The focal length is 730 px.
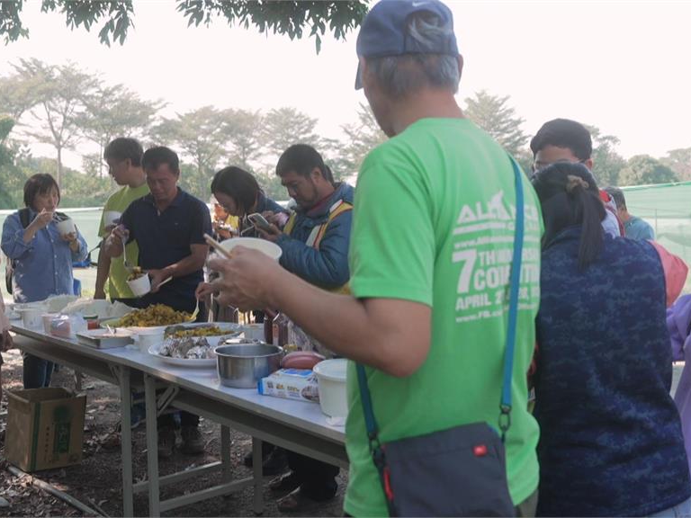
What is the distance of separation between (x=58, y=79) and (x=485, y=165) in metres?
45.4

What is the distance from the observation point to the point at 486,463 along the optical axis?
3.74 ft

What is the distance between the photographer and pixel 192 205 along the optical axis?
459 centimetres

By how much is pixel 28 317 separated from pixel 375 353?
3.94 m

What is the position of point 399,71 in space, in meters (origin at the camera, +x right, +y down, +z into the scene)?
(0.09, -0.31, 1.21)

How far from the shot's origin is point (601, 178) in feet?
128

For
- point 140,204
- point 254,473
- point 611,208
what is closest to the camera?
point 611,208

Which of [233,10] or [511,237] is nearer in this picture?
[511,237]

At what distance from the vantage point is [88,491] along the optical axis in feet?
13.8

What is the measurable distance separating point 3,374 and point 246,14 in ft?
13.9

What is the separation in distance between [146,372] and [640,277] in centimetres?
233

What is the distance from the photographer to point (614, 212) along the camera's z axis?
9.01 feet

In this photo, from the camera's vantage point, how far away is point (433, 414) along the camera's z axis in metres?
1.15

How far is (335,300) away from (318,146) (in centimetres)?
4839

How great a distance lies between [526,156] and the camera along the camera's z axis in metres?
38.4

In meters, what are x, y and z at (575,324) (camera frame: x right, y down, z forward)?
(0.48, 0.14, 1.53)

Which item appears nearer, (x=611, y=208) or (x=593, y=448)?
(x=593, y=448)

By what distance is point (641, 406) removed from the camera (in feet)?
5.25

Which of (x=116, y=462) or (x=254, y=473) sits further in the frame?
(x=116, y=462)

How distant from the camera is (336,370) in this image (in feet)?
7.83

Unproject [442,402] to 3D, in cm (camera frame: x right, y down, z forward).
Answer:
(15, 23, 115)

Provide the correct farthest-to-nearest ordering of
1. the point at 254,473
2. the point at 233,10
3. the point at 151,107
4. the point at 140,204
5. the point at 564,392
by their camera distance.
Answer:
the point at 151,107
the point at 233,10
the point at 140,204
the point at 254,473
the point at 564,392

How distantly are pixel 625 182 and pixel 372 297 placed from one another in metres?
41.8
